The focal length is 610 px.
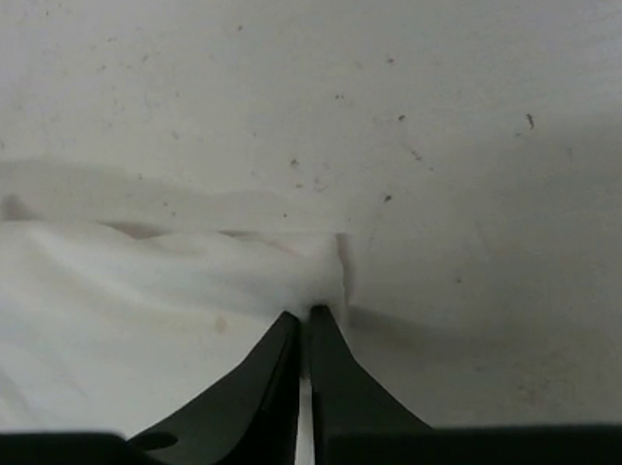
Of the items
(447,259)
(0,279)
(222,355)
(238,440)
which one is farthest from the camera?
(0,279)

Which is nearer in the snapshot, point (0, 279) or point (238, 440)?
point (238, 440)

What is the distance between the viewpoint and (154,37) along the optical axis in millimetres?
172

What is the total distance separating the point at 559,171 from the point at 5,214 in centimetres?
20.7

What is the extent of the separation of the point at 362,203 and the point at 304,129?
0.076 ft

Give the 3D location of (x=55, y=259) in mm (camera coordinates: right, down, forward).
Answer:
(-81, 9, 194)

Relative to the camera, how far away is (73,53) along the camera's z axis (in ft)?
0.64

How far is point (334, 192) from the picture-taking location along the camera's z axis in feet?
0.48

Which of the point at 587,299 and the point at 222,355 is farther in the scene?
the point at 222,355

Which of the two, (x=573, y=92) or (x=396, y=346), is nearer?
(x=573, y=92)

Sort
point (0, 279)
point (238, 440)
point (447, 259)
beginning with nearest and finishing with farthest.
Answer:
point (238, 440) < point (447, 259) < point (0, 279)

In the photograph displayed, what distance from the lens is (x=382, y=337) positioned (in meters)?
0.14

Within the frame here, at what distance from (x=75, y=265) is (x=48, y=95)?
0.06m

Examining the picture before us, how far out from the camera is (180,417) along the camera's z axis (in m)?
0.08

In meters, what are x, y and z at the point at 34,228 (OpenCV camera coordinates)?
(-0.089, -0.001, 0.199)

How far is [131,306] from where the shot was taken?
18.3cm

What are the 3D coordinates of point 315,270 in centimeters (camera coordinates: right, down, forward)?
(0.1, 0.9, 14.9)

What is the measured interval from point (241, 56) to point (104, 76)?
0.06 m

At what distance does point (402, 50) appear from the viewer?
0.13 m

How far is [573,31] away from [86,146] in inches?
5.96

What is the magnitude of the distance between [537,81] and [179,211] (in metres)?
0.11

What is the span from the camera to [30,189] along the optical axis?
0.23 meters

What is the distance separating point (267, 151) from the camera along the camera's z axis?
0.510 feet
